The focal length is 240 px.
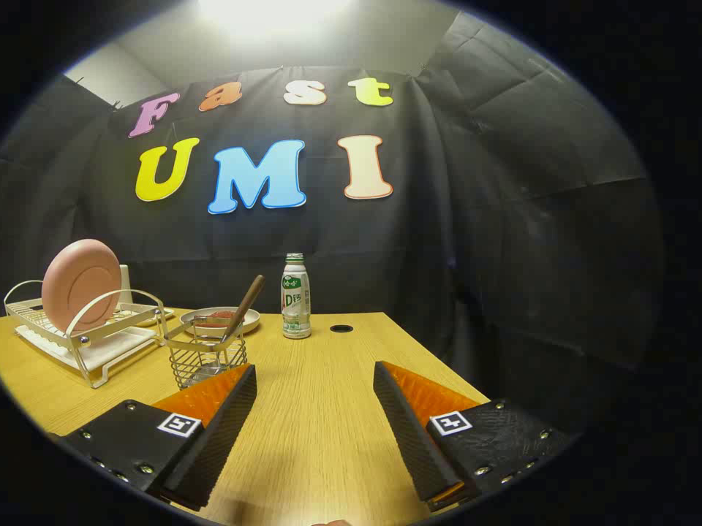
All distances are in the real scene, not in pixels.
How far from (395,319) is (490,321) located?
0.327 meters

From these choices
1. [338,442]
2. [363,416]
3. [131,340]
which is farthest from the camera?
[131,340]

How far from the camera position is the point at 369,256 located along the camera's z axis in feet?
2.589

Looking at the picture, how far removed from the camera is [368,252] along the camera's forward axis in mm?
789

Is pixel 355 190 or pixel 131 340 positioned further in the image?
pixel 355 190

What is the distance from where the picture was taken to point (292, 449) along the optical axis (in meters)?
0.145

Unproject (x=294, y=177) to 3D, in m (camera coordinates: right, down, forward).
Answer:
(-0.187, -0.340, 0.763)

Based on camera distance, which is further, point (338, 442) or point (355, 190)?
point (355, 190)

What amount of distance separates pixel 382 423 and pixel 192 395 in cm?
20.0

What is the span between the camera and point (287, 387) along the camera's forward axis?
0.268 m

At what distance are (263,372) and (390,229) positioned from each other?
647 millimetres

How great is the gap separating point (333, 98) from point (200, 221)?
80.8 cm

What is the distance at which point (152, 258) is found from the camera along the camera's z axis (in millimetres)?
654

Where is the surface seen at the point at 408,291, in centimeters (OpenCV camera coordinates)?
(20.0, 10.9, 80.8)

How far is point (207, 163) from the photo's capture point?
2.324 feet

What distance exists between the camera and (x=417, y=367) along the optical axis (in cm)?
33.7

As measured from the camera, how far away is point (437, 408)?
8.4 centimetres

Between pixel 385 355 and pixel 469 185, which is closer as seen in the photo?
pixel 385 355

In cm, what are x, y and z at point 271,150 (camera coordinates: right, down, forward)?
(-27.4, -48.1, 75.3)

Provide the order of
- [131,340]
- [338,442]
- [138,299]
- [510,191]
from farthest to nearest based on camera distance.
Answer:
[138,299], [510,191], [131,340], [338,442]

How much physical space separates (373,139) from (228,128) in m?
0.577

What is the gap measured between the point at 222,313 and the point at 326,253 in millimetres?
388

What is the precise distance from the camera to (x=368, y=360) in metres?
0.367
